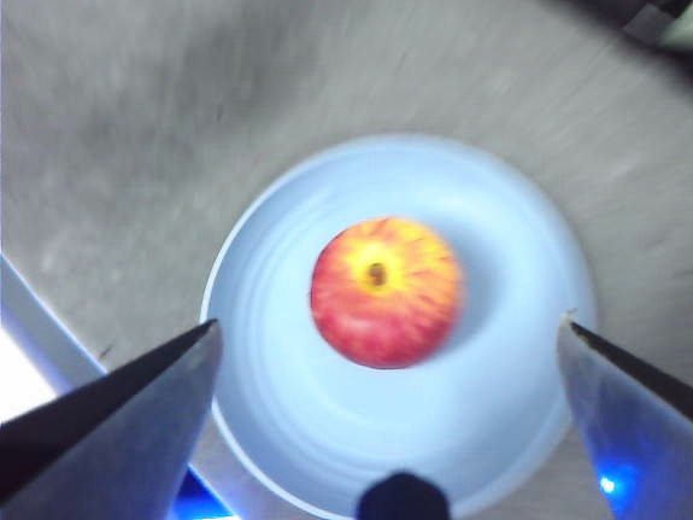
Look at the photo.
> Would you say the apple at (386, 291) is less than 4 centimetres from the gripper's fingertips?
no
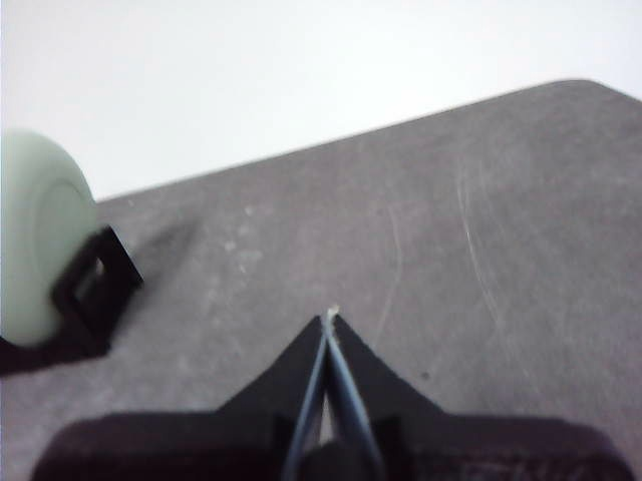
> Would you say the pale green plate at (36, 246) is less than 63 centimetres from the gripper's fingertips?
yes
